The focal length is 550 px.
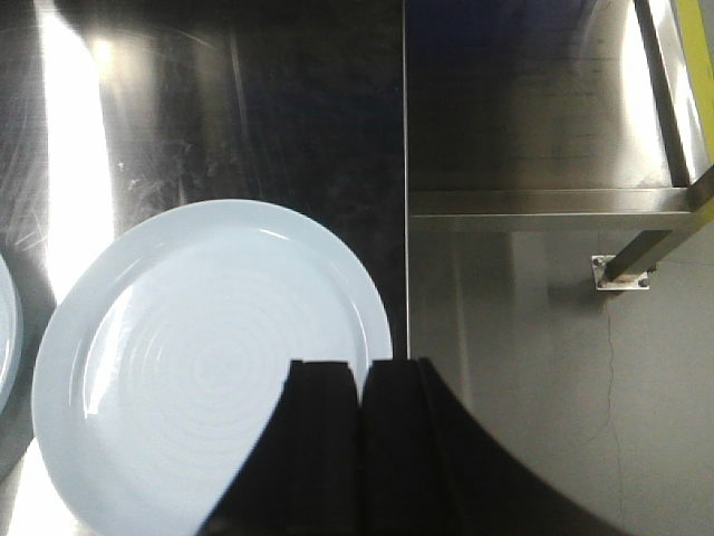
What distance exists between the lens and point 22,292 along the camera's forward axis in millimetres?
322

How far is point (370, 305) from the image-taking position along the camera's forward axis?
11.50 inches

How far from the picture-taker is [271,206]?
0.31 m

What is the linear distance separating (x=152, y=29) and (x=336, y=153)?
0.17 m

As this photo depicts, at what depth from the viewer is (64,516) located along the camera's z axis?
27.9 cm

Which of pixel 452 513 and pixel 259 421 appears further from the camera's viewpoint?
pixel 259 421

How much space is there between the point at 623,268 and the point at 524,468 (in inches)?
39.67

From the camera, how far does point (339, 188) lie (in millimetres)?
334

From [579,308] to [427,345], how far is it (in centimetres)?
30.6

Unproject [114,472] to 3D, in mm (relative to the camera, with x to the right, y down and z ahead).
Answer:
(-124, 115, 285)

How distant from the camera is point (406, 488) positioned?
7.8cm

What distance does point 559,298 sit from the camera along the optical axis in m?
1.11

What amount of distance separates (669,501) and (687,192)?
21.48 inches

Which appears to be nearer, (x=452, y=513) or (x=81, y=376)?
(x=452, y=513)

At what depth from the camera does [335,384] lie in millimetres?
101

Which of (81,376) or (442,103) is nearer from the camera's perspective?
(81,376)

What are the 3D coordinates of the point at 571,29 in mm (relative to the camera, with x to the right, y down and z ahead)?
(351, -359, 914)

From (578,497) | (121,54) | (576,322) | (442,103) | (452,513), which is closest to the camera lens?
(452,513)

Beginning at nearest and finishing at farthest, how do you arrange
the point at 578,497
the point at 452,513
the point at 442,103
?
the point at 452,513 < the point at 442,103 < the point at 578,497

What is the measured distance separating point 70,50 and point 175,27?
75 mm

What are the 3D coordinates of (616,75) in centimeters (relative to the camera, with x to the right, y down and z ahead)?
(40.3, -26.9, 86.8)

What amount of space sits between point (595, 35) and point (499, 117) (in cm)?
22.7

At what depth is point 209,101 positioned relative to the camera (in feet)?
1.20
